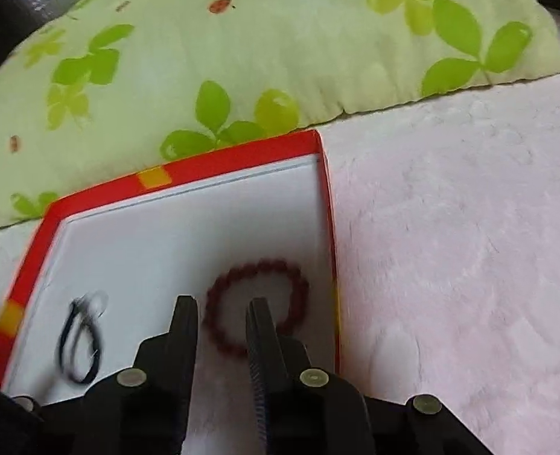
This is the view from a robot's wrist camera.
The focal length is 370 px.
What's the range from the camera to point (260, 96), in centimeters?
~26.9 cm
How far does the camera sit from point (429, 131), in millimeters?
~260 mm
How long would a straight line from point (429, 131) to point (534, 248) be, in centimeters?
~12.0 cm
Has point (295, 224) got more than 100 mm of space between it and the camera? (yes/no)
yes
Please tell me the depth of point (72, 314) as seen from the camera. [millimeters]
~250 mm
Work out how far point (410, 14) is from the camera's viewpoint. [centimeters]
~23.1 cm
